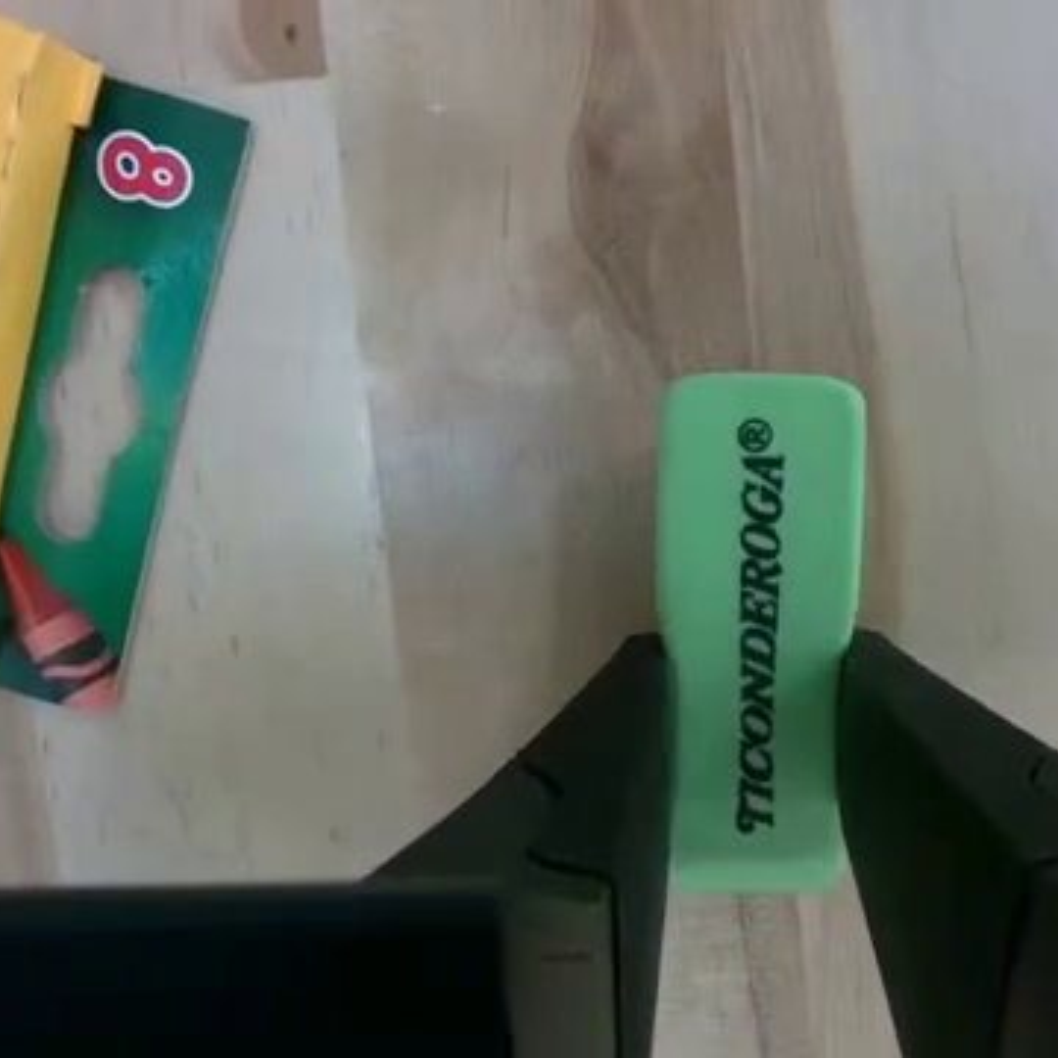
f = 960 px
Measured end to end, the green eraser is approximately 5.5 centimeters.
Side to side, the width of the green eraser is about 2.0 centimeters.
